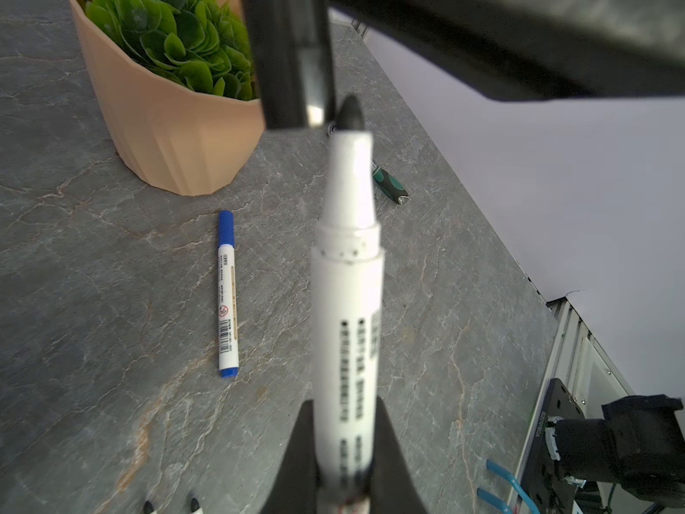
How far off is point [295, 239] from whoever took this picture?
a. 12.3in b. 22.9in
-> a
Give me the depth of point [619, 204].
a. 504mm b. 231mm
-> a
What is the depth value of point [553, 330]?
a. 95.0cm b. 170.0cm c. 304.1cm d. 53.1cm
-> d
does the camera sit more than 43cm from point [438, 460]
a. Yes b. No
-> b
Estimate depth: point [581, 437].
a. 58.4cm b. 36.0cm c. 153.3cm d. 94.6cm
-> b
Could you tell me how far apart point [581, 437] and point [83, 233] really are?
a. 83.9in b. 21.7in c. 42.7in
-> b
